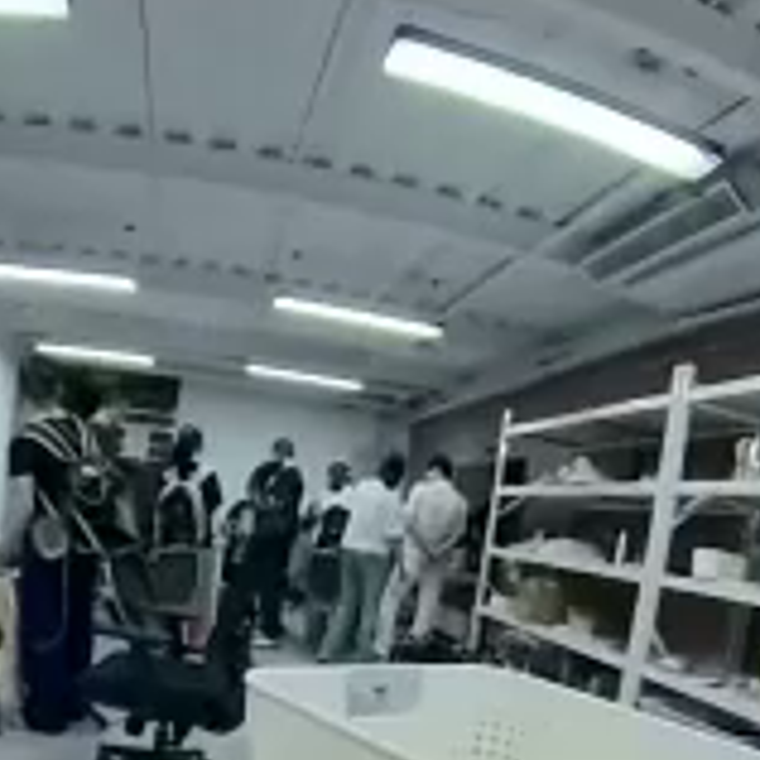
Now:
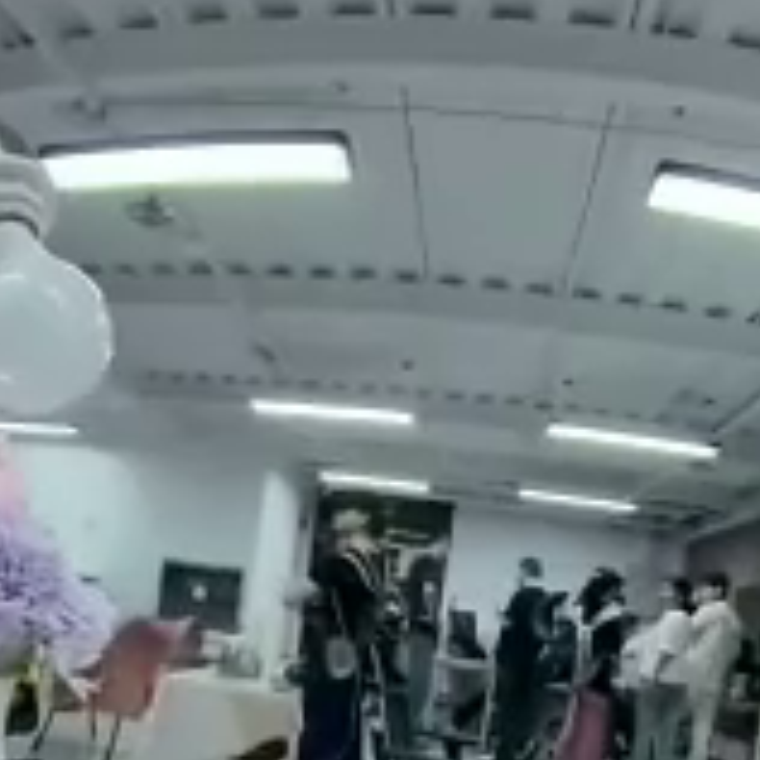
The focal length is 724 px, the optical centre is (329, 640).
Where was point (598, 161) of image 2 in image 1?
[339, 20]
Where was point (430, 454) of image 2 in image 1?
[154, 325]
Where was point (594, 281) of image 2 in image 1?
[326, 149]
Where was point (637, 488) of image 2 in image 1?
[364, 366]
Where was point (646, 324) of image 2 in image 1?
[377, 198]
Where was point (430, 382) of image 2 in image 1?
[154, 247]
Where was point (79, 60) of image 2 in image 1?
out of view
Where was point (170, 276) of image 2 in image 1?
out of view
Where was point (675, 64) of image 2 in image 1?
out of view
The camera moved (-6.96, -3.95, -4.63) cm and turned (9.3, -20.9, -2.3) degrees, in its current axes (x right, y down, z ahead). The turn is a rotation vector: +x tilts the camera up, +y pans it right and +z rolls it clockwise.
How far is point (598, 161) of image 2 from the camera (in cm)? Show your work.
In image 1: (339, 20)
Lens distortion: too large to triangulate
Depth by eye ≈ 239.9 cm
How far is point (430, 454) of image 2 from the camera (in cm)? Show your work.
In image 1: (154, 325)
Lens distortion: too large to triangulate
Depth by eye ≈ 508.6 cm
